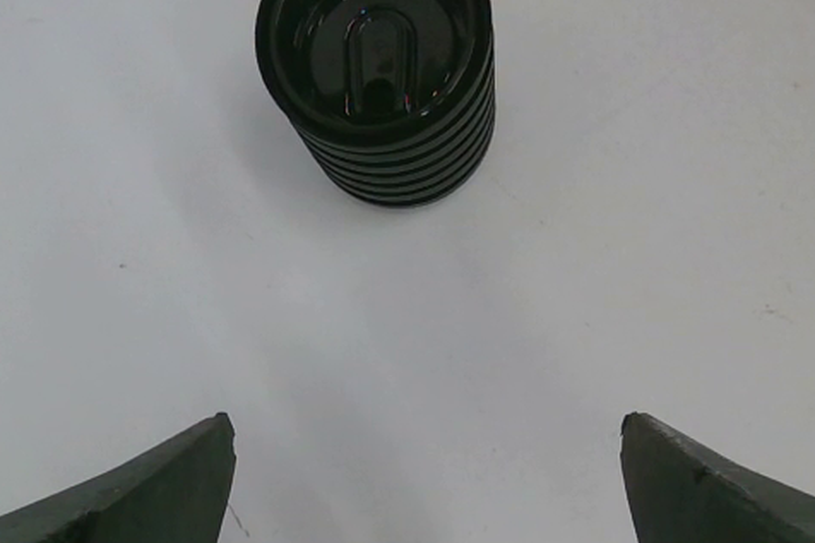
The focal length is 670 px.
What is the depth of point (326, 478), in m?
0.327
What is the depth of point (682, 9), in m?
0.322
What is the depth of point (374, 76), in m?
0.268
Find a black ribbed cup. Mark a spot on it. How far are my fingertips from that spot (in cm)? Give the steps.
Where the fingertips would meet: pixel (424, 434), depth ≈ 14.9 cm
Black ribbed cup: pixel (375, 40), depth ≈ 27.0 cm
Forward = object depth − fingertip depth = 27.0 − 14.9 = 12.1 cm
Right of the fingertips ≈ -2.1 cm
Down from the fingertips ≈ -14.5 cm
Total distance = √(forward² + right² + down²) = √(12.1² + (-2.1)² + (-14.5)²) = 19.0 cm
